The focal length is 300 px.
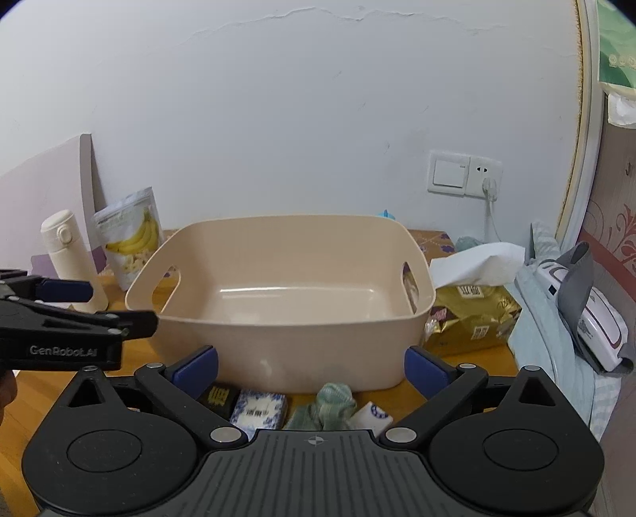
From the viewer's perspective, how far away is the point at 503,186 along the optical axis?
54.3 centimetres

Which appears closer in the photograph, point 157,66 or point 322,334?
point 322,334

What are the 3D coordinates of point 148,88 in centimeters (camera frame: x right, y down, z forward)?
(-36.0, -40.8, 46.3)

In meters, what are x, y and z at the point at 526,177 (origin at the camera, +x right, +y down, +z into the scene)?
(0.480, -0.230, 0.523)

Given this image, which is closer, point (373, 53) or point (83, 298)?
point (83, 298)

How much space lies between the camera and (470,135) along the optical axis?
0.493m

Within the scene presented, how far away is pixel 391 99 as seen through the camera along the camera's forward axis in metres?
0.474

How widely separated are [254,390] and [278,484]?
0.259m

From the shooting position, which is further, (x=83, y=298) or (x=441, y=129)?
(x=441, y=129)

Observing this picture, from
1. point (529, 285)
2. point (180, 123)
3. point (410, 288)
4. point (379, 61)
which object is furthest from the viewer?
point (180, 123)

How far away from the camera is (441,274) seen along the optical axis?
1.075 ft

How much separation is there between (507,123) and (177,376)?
68.5cm

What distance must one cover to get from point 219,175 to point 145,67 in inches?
12.45

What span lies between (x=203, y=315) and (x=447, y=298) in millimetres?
319

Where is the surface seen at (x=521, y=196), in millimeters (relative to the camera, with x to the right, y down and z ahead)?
(475, -192, 549)

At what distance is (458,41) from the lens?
382mm

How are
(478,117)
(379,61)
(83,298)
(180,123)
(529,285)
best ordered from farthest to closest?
(180,123) → (478,117) → (379,61) → (529,285) → (83,298)

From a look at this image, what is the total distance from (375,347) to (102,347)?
19.8 centimetres

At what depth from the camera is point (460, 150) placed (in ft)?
1.686

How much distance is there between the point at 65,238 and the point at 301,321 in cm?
36.5

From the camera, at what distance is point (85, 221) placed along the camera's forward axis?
1.808 ft

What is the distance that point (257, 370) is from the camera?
0.845 ft

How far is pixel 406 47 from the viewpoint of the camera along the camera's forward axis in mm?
407
